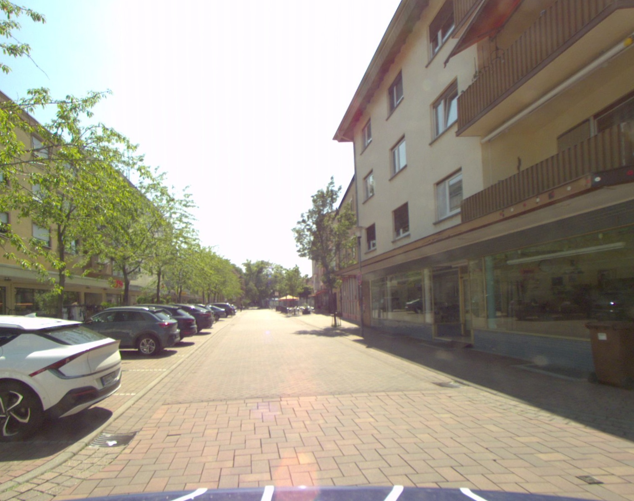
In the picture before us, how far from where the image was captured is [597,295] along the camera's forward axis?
46.3ft

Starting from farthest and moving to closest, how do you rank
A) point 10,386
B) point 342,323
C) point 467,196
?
point 342,323, point 467,196, point 10,386

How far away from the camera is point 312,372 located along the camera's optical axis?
8960 mm

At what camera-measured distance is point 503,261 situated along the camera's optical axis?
39.9ft

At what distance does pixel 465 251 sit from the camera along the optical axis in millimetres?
12281

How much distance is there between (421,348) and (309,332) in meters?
8.49

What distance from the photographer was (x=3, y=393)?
3.98 meters

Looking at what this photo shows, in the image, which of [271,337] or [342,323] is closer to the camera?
[271,337]

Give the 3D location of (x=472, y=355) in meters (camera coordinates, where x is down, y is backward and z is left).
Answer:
(3.00, -11.16, -4.34)

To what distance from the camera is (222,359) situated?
11.5 meters

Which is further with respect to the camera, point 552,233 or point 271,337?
point 271,337

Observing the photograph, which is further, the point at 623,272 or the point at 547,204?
the point at 623,272

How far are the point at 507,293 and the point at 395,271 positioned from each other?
6.22 m

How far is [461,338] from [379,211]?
7852 millimetres

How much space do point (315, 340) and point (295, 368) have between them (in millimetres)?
6960

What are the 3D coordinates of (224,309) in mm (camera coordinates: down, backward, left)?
(5663, -35031, 8912)

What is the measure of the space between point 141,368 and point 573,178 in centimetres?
1061

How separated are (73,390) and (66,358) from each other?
411mm

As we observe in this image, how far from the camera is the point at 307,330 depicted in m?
21.9

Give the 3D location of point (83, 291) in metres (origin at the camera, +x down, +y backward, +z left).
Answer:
(3.08, -26.77, 17.67)

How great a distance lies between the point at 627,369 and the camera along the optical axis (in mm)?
6449

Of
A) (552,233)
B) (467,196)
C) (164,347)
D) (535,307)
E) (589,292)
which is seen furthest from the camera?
(589,292)

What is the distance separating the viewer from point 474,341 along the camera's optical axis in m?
11.7
